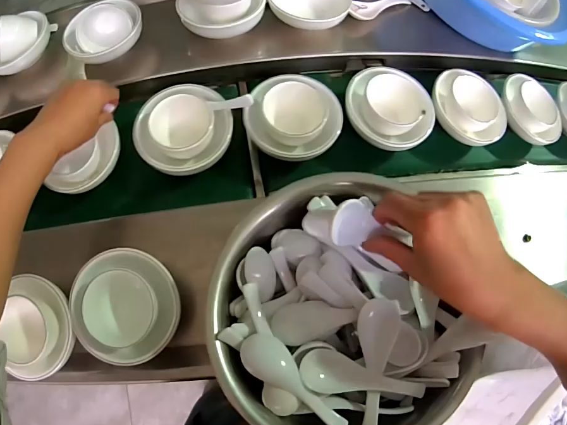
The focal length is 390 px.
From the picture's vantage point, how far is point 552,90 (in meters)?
0.52

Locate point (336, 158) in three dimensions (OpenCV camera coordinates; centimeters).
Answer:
(6.8, -6.9, 49.4)

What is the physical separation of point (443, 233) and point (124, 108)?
451 mm

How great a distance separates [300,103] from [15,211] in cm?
35.5

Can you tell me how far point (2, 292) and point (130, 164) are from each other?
0.960 ft

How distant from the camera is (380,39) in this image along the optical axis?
21.43 inches

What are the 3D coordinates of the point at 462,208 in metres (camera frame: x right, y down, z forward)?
(0.124, -0.004, 0.250)

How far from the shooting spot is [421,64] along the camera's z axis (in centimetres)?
53.7

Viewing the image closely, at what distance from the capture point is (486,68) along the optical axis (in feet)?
1.78

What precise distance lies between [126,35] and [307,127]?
273mm

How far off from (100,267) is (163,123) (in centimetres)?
20.9

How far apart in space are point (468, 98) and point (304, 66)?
0.811 ft

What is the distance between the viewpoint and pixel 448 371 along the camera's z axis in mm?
298

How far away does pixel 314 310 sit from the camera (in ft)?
1.08

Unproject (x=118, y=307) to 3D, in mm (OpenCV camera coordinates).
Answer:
(-175, 101, 379)

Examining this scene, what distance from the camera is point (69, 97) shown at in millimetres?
338

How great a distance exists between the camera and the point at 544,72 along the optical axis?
55.2 centimetres

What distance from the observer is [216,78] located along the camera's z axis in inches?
20.91
